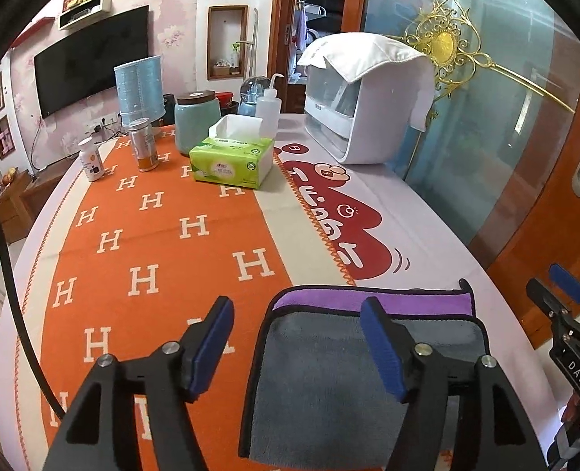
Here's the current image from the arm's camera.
Point to a white appliance. Write 'null' for anything that's not in the picture. x=373, y=97
How far away does the green tissue box sit from the point where this was shot? Write 'null' for anything that's not in the picture. 38.1 cm.
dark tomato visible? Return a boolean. False
Locate an orange H-pattern cloth with one point. Write 'null' for anything that's not in the picture. x=151, y=248
